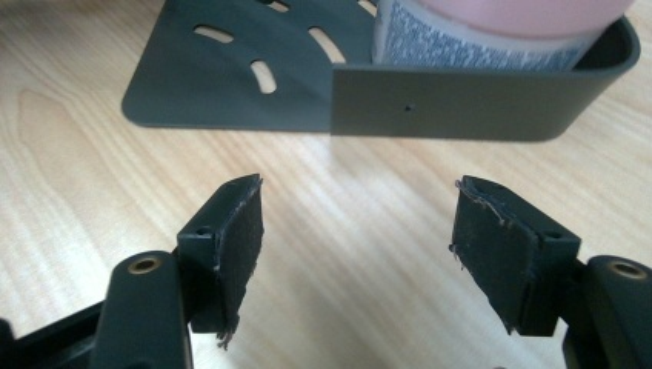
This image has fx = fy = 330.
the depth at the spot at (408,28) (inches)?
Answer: The depth is 5.3 in.
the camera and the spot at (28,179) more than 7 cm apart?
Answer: yes
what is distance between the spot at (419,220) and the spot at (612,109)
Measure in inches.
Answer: Best guess: 4.8 in.
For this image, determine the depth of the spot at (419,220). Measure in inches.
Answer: Its depth is about 5.4 in.
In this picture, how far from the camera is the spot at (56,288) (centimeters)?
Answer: 12.2 cm.
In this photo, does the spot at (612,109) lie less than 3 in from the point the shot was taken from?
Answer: no
